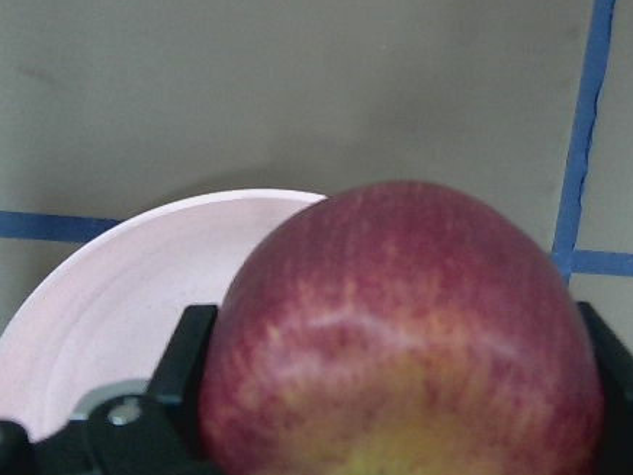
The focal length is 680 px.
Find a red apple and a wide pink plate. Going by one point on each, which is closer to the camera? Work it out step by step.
Red apple: pixel (401, 366), depth ≈ 10.1 cm
Wide pink plate: pixel (95, 327), depth ≈ 25.1 cm
Depths: 10.1 < 25.1
Closer to the camera: red apple
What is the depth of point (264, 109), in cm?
25.4
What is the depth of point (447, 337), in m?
0.102
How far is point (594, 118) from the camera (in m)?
0.273
